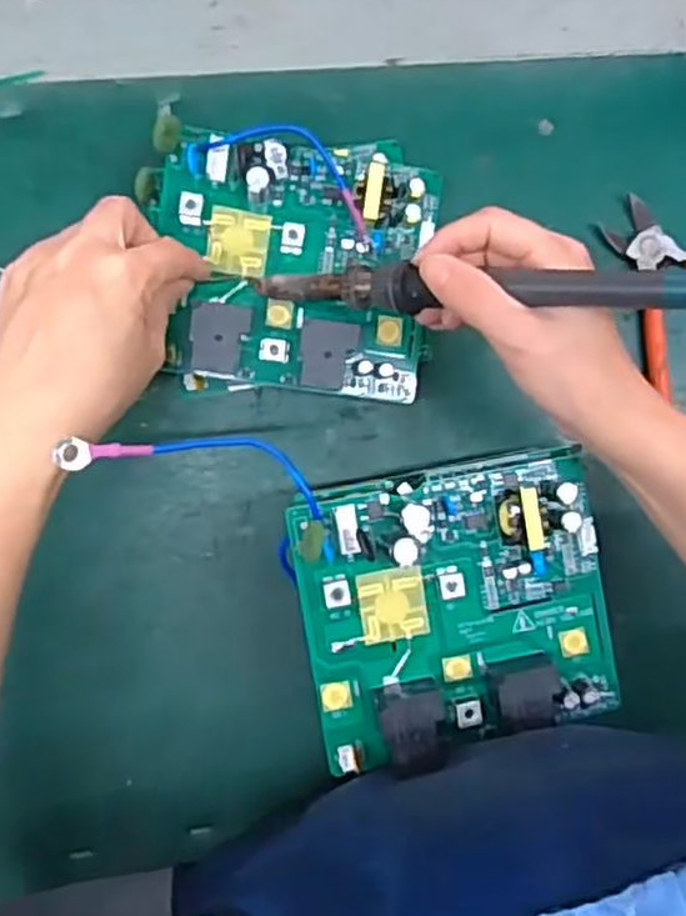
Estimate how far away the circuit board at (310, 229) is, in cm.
39.6
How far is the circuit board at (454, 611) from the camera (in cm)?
35.5
